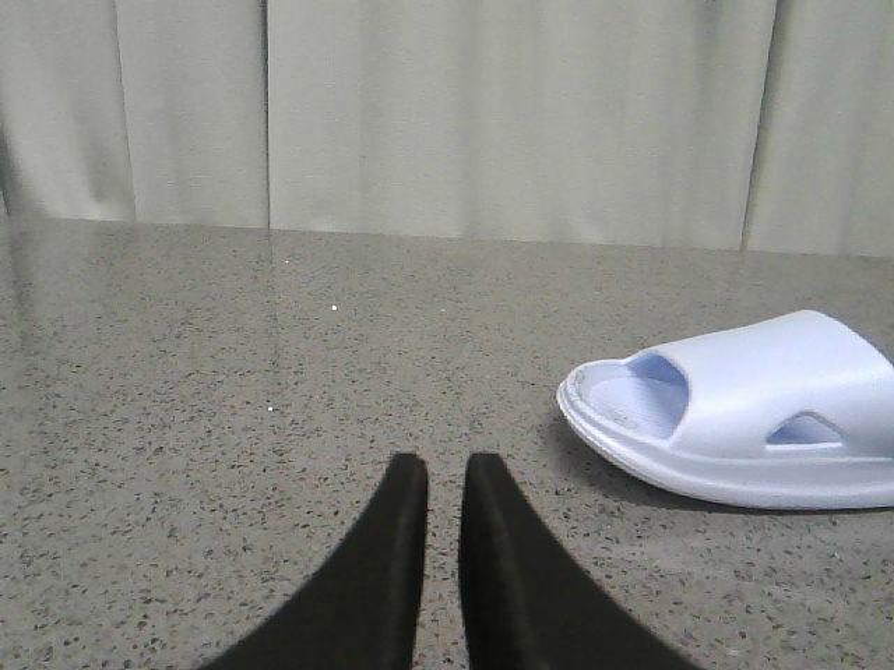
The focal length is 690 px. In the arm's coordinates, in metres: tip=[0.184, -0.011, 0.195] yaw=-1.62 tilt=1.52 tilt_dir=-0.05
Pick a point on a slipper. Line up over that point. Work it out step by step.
Slipper: pixel (768, 412)
Spot straight below the gripper: below the image
Error right in the image ≈ 0.128 m
Error up in the image ≈ 0.133 m
Image right, in the arm's axes = (cos(yaw), sin(yaw)) = (cos(-1.62), sin(-1.62)) = (-0.049, -0.999)
Image up, in the arm's axes = (-sin(yaw), cos(yaw)) = (0.999, -0.049)
Move = error right × image right + error up × image up = 0.128 × (-0.049, -0.999) + 0.133 × (0.999, -0.049) = (0.127, -0.134) m
New position = tip + move = (0.184, -0.011) + (0.127, -0.134) = (0.311, -0.145) m
Distance to move = √(0.127² + (-0.134)²) = 0.185 m
Lined up already (within 0.02 m)? 0.185 ≥ 0.02, so no
